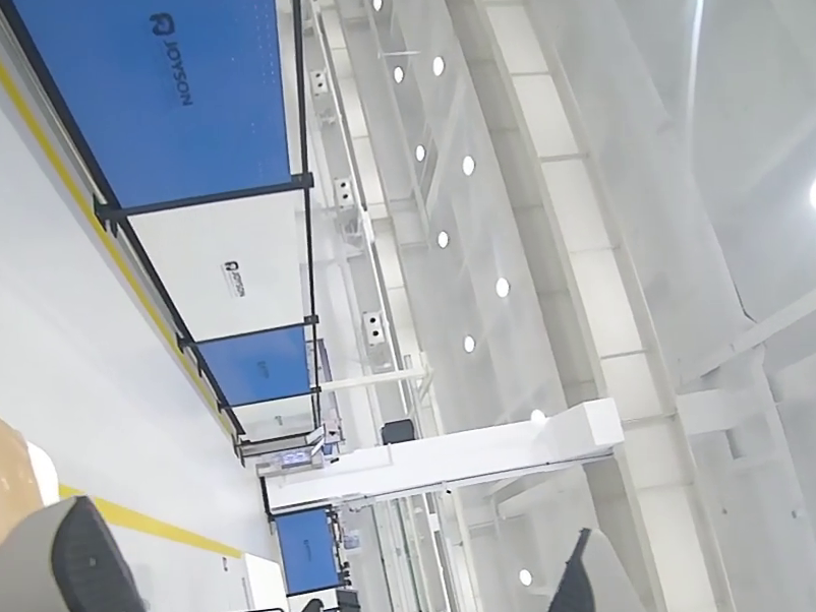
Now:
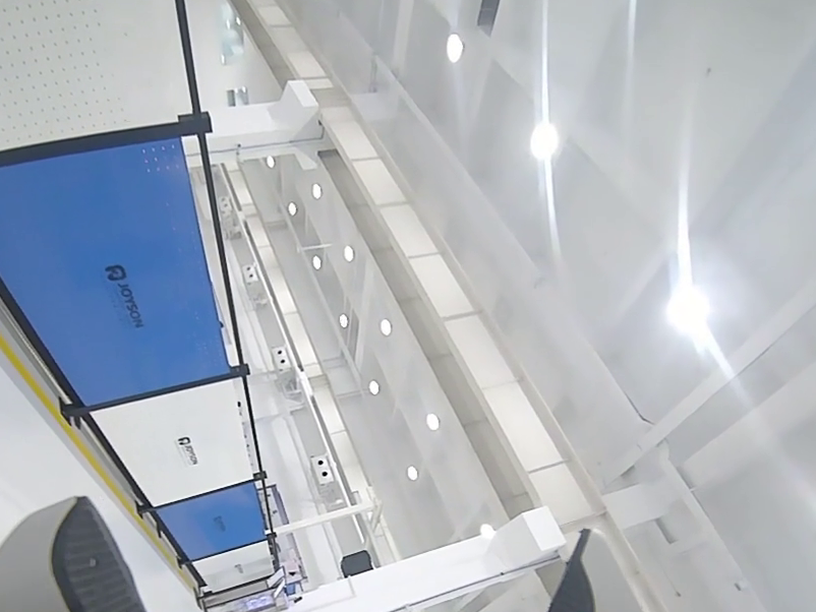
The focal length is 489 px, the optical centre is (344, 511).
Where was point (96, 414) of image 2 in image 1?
[134, 220]
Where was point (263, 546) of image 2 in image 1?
[305, 400]
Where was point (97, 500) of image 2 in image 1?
[131, 326]
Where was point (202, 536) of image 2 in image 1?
[245, 380]
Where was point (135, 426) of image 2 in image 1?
[179, 240]
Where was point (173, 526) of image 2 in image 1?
[214, 365]
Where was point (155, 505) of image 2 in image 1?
[196, 340]
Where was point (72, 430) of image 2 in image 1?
[108, 237]
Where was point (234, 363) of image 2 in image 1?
[297, 171]
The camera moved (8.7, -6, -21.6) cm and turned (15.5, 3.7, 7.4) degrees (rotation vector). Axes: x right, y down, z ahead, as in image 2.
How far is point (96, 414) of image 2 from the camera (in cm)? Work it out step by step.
In image 1: (134, 220)
Lens distortion: too large to triangulate
Estimated depth ≈ 301.3 cm
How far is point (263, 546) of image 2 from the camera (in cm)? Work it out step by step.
In image 1: (305, 400)
Lens distortion: small
Without the rotation = (305, 400) rotated by (-15.5, -3.7, -7.4) degrees = (269, 541)
Disparity in x = 269 - 263 = 6 px, too small to triangulate
Estimated depth ≈ 554.3 cm
